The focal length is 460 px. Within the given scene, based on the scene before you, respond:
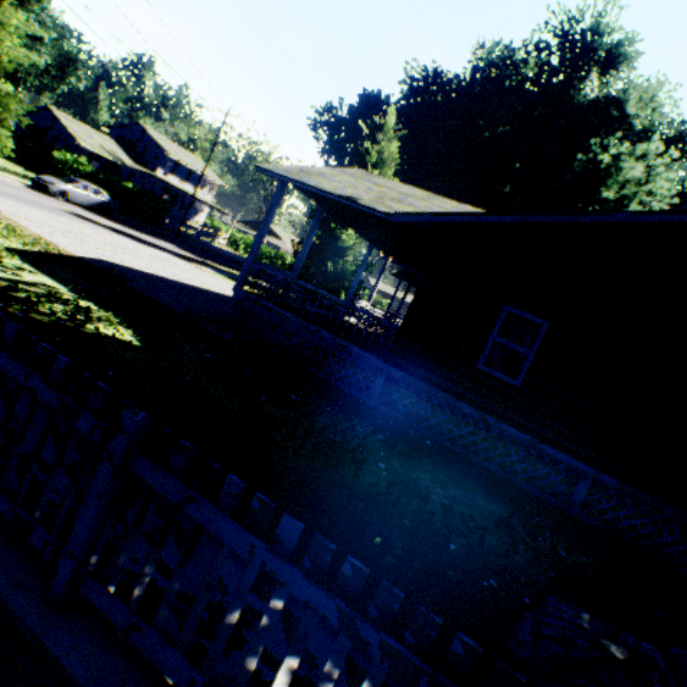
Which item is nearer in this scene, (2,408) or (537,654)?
(2,408)

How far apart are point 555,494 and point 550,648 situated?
6711mm

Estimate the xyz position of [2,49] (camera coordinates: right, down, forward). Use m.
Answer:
(-20.28, -17.60, 27.48)

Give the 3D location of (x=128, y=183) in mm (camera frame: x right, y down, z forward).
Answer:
(-19173, -14500, 41572)

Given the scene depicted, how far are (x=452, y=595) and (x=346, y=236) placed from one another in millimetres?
24549

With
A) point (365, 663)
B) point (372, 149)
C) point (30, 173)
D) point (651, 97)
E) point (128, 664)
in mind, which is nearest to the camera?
point (365, 663)

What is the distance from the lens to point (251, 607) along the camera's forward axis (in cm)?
250

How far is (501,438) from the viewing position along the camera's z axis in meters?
10.4

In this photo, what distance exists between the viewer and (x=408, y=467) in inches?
325

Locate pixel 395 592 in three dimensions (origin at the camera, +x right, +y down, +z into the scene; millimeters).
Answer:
(248, 1152, 2204)

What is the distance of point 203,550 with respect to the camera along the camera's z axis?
104 inches

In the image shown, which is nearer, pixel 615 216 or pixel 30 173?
pixel 615 216

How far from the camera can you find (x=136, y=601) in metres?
4.54

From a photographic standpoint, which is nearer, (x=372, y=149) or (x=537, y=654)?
(x=537, y=654)

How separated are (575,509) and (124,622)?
31.1 feet

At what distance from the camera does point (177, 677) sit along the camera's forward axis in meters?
2.60

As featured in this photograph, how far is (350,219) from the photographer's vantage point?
1506 centimetres

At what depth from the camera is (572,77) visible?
44.8m

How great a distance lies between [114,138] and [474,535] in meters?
67.0

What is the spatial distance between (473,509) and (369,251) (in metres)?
14.0

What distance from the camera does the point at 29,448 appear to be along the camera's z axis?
10.5ft

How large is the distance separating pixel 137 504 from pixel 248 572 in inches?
126

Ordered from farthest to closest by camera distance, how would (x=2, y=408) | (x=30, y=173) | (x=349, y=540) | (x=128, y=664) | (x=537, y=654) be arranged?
(x=30, y=173), (x=349, y=540), (x=537, y=654), (x=2, y=408), (x=128, y=664)
